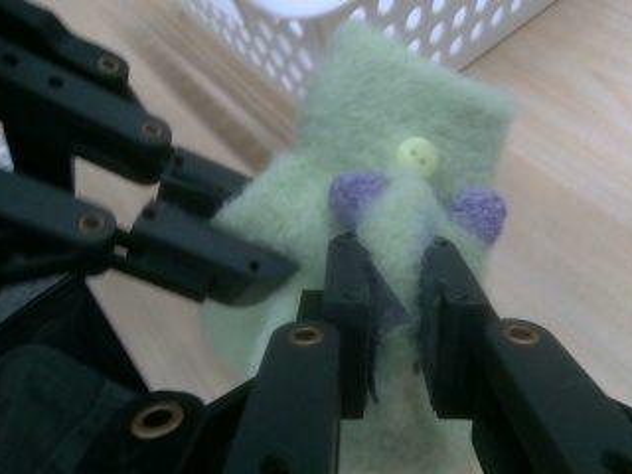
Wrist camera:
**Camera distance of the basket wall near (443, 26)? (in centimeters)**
Approx. 19.1 cm

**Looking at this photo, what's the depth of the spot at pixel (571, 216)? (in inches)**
Approx. 7.0 in

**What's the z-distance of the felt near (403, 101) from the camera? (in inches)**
Approx. 3.8 in

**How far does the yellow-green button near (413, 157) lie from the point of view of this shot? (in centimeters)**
Approx. 9.6 cm

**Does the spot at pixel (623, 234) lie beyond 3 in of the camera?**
Yep

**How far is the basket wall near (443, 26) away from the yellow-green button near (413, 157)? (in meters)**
Approx. 0.128 m

